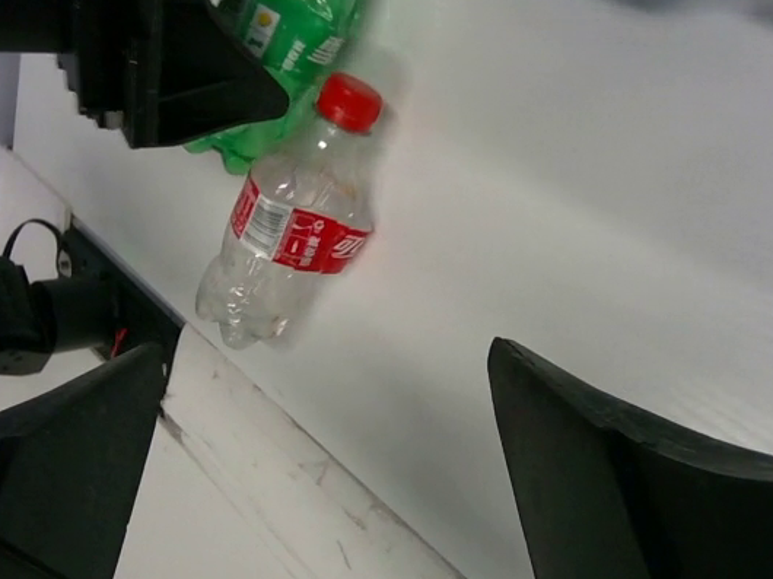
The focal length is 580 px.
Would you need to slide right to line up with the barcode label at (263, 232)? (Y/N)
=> N.
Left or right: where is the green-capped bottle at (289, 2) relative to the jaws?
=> left
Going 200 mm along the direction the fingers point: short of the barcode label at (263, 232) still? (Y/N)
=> N.
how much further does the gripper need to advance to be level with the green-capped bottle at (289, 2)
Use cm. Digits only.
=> 18.3
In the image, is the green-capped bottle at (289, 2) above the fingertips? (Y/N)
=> Y.
